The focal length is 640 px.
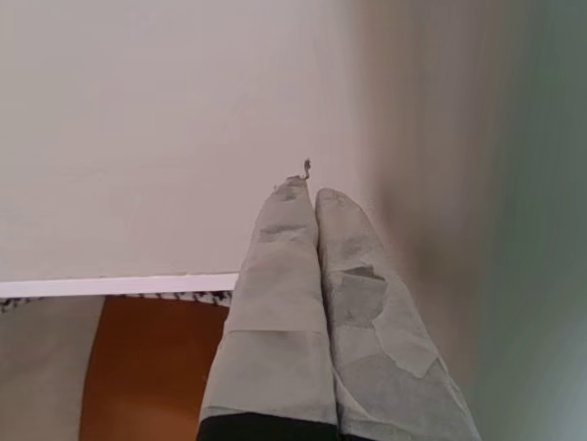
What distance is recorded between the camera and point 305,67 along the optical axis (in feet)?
1.193

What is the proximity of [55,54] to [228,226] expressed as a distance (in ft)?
0.657

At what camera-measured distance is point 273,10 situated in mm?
398

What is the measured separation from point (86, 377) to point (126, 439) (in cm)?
8.9

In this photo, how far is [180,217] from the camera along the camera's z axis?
312 millimetres

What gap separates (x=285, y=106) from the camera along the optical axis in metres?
0.349

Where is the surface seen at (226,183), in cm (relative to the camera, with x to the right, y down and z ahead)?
(-3.5, -1.8, 32.2)

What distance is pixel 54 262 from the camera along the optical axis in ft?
1.008

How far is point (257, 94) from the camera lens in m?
0.358

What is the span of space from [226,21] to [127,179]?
13.0cm

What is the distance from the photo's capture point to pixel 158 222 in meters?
0.313

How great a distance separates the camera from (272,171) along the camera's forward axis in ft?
1.056

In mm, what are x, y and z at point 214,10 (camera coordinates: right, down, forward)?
(-51, -134, 407)

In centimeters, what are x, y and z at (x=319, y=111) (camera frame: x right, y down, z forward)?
(1.3, -5.8, 34.2)

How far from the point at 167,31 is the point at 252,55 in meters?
0.067

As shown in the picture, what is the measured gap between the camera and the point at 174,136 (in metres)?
0.349
